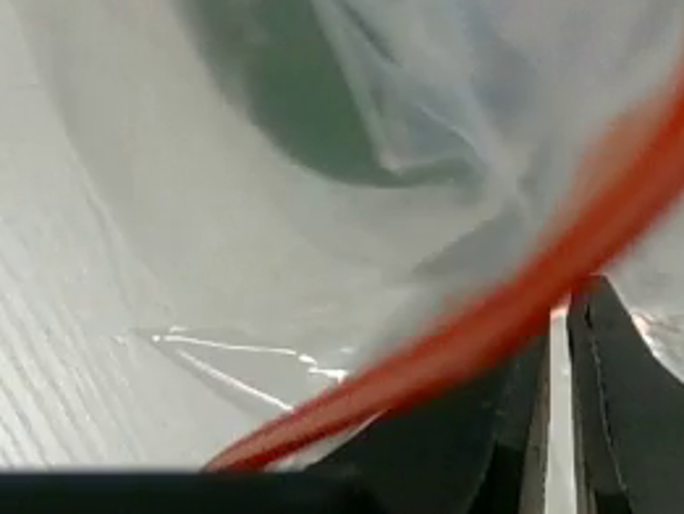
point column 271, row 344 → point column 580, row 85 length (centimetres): 10
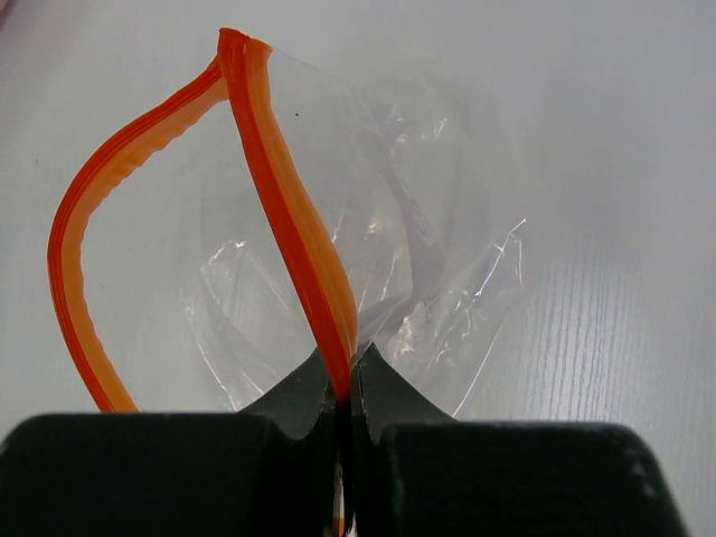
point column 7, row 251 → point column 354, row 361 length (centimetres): 38
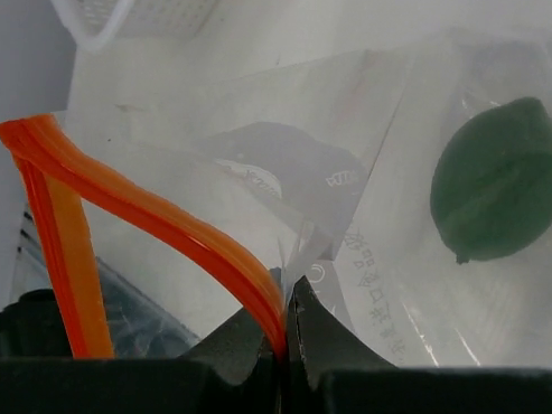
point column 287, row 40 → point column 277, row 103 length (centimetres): 5
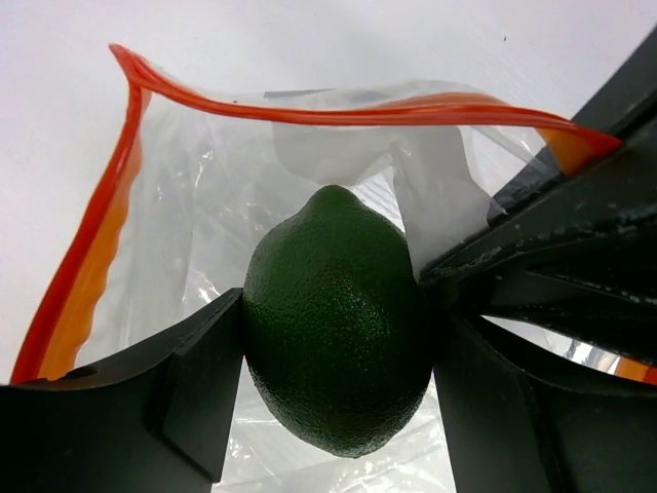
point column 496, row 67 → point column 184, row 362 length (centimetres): 30
